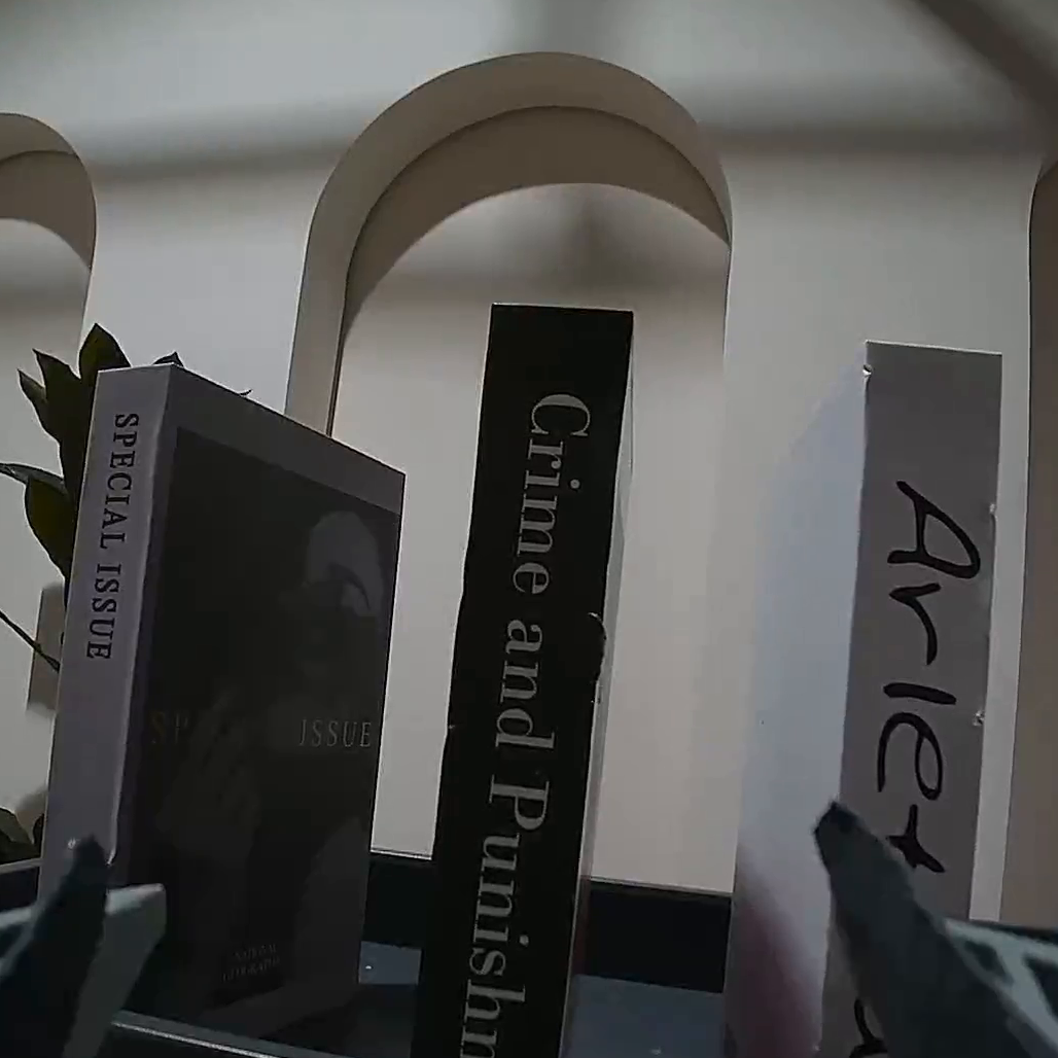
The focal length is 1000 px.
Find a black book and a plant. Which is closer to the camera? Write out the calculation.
Black book: pixel (531, 631), depth ≈ 27.3 cm
Plant: pixel (64, 390), depth ≈ 158.9 cm
Depths: 27.3 < 158.9
Closer: black book
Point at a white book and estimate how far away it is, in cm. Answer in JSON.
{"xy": [879, 545], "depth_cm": 27.5}
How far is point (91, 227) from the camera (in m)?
2.24
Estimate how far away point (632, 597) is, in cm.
185.4
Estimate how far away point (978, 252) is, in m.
1.58
